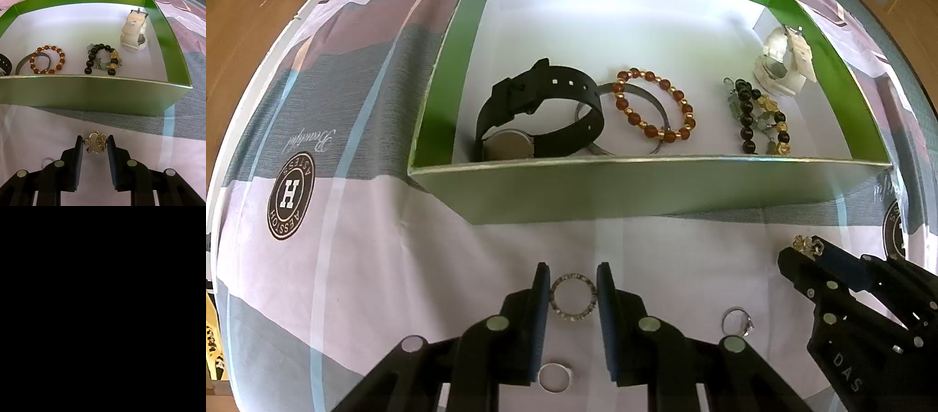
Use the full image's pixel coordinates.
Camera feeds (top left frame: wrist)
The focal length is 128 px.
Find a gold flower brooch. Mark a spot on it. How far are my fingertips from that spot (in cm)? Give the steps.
Where the fingertips would meet: pixel (97, 142), depth: about 12.9 cm
Gold flower brooch: pixel (95, 142), depth: about 12.0 cm
Ahead = object depth - fingertip depth = 12.0 - 12.9 = -0.9 cm
Right of the fingertips: about -0.1 cm
Down from the fingertips: about -0.2 cm
Distance = sqrt(ahead^2 + right^2 + down^2) = sqrt((-0.9)^2 + (-0.1)^2 + (-0.2)^2) = 0.9 cm
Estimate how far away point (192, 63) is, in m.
0.16
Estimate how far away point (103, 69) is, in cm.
15.8
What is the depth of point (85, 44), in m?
0.18
